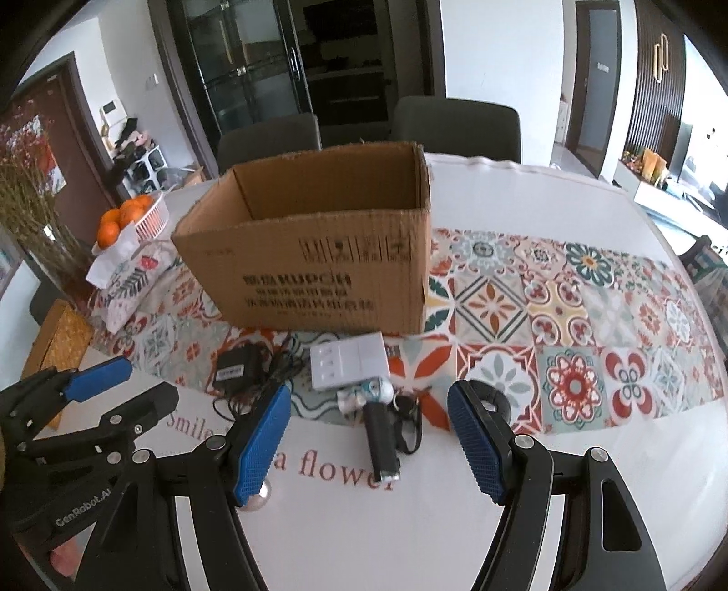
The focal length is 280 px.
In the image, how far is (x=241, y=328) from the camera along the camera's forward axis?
33.1 cm

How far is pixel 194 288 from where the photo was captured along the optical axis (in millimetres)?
392

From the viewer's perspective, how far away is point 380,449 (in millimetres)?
205

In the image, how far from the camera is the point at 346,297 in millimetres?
248

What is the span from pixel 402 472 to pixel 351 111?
3.54 metres

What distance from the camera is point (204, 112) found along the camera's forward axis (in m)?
1.22

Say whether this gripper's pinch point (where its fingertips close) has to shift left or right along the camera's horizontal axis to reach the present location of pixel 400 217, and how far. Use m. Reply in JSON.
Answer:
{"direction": "right", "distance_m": 0.019}

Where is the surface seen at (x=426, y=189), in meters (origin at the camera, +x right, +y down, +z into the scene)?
(0.044, -0.093, 0.195)

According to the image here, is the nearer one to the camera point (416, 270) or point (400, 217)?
point (400, 217)

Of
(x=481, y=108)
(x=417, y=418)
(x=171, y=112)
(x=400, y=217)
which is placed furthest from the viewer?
(x=171, y=112)

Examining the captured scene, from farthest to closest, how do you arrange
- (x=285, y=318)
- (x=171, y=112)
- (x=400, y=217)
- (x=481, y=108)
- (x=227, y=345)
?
(x=171, y=112), (x=481, y=108), (x=227, y=345), (x=285, y=318), (x=400, y=217)

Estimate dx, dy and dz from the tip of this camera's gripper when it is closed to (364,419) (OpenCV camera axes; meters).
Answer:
(-0.004, 0.055, 0.099)

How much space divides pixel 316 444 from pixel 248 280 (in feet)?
0.54

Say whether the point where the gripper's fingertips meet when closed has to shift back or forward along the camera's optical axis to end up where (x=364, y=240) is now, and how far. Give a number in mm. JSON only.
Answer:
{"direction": "forward", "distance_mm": 63}

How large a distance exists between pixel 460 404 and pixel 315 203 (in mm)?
307

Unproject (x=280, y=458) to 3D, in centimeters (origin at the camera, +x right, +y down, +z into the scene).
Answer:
(-8.4, 13.9, 23.2)

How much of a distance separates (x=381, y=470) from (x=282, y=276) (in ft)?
0.59

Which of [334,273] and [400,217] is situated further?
[334,273]

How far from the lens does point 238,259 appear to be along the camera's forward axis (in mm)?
221

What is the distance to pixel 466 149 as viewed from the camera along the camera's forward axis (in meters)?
0.66

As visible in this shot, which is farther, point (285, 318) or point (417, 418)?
point (285, 318)

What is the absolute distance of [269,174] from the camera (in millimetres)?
299

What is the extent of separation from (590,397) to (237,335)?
1.374 ft

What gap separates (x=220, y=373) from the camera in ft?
0.86

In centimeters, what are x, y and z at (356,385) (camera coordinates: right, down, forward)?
(-1.1, 6.9, 26.0)

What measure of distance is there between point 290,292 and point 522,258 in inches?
12.03

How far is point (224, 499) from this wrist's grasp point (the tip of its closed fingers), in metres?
0.09
